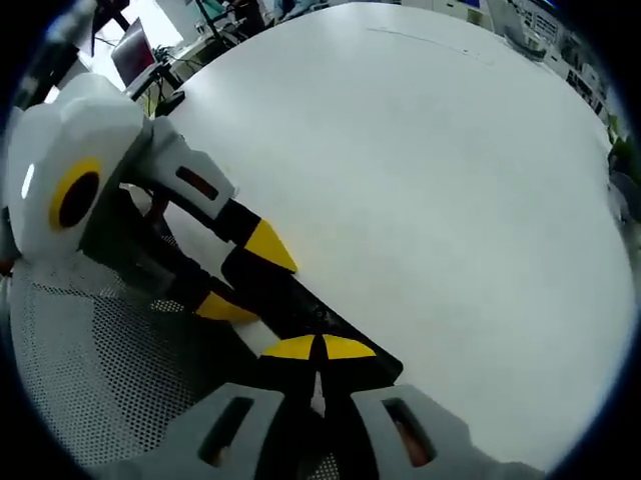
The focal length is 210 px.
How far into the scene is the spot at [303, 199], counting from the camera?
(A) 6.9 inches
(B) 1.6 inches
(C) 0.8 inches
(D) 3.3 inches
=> A
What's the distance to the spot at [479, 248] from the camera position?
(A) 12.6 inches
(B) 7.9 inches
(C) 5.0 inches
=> C
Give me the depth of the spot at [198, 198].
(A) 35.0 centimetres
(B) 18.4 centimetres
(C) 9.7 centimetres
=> C
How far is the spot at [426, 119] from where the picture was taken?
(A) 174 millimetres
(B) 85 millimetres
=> A
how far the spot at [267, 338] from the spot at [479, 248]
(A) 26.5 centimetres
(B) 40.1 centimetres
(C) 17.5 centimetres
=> C
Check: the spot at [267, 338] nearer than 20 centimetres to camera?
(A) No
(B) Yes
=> B
